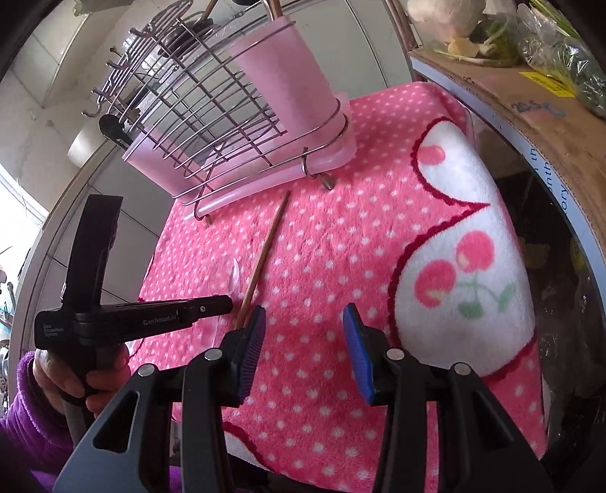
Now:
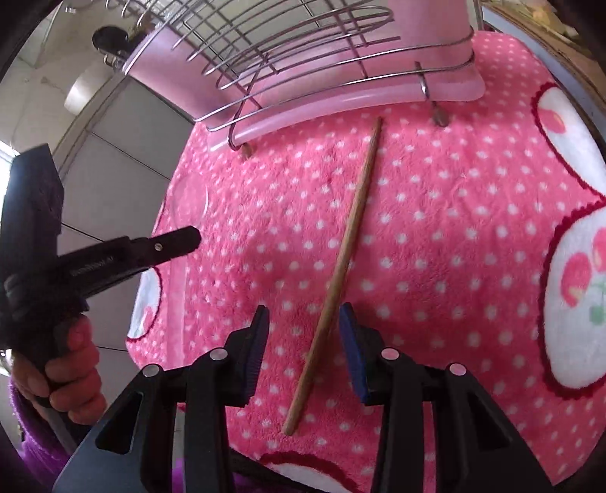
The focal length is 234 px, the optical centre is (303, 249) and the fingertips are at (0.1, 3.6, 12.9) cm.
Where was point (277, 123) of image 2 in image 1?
[225, 200]
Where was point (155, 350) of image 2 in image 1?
[147, 356]
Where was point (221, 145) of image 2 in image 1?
[191, 216]
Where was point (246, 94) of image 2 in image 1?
[203, 182]
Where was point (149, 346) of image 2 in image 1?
[143, 353]
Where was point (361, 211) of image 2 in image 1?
[263, 259]
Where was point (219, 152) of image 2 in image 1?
[191, 220]
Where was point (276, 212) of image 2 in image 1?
[221, 263]
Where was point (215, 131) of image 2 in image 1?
[186, 205]
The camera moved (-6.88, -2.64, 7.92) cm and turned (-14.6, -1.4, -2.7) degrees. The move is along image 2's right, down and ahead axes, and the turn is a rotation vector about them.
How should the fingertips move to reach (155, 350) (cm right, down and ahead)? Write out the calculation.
In image 1: (147, 356)
Lens distortion: too large to triangulate
Estimated depth: about 20.6 cm
Right of the camera: about -16.7 cm
Down from the camera: about 11.3 cm
From the fingertips = (right, down, depth) - fingertips = (-16.7, 11.3, 20.6) - (0.1, 3.6, 12.9) = (-16.8, 7.7, 7.7) cm
Would closing now pinch that exact spot? no
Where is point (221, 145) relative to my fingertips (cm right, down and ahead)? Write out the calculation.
In image 1: (191, 216)
Lens distortion: too large to triangulate
Estimated depth: about 21.0 cm
Right of the camera: about -8.4 cm
Down from the camera: about -10.6 cm
From the fingertips = (right, down, depth) - fingertips = (-8.4, -10.6, 21.0) - (0.1, 3.6, 12.9) = (-8.5, -14.2, 8.1) cm
Would closing now pinch that exact spot? no
